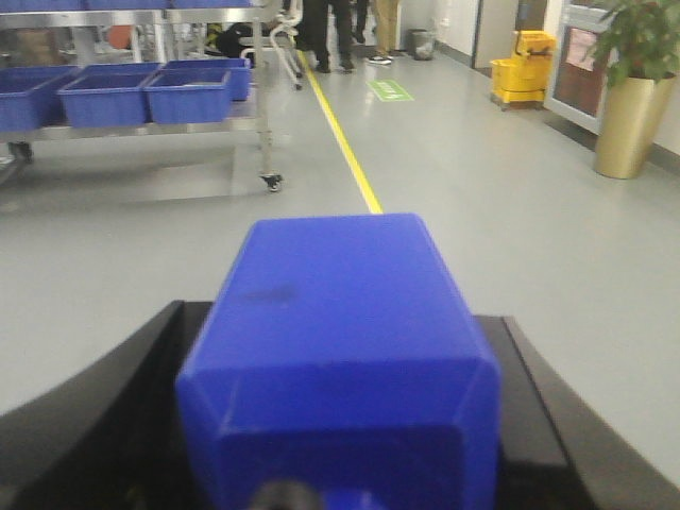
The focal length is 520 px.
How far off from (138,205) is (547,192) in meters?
1.984

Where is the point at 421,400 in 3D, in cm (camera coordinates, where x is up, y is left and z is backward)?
(-2.2, -1.2, -6.9)

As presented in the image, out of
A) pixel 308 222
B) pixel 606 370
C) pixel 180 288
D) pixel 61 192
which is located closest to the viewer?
pixel 308 222

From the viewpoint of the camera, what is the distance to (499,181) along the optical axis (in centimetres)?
270.5

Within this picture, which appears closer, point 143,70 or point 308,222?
point 308,222

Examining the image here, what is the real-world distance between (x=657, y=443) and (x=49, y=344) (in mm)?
1750

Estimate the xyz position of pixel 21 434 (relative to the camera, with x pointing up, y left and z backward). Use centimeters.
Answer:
(-2.7, 4.0, -6.9)

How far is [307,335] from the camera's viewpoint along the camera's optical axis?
0.261ft

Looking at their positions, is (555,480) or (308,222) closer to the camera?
(555,480)

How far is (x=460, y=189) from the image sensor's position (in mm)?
2620

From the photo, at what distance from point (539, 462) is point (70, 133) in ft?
8.352

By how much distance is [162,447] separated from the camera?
3.28 inches

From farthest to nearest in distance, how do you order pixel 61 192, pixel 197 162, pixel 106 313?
pixel 197 162 → pixel 61 192 → pixel 106 313

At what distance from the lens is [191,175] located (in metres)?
2.849

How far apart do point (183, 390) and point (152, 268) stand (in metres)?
2.089

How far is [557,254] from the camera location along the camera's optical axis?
2.091 metres

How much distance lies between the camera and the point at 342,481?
70 millimetres

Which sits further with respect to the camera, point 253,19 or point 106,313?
point 253,19

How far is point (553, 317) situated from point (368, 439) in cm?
186.0

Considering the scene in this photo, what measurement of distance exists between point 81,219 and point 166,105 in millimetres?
672

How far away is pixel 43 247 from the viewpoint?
87.66 inches

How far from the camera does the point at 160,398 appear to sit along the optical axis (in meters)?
0.093

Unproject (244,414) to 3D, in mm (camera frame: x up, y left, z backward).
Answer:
(-24, 11, -69)
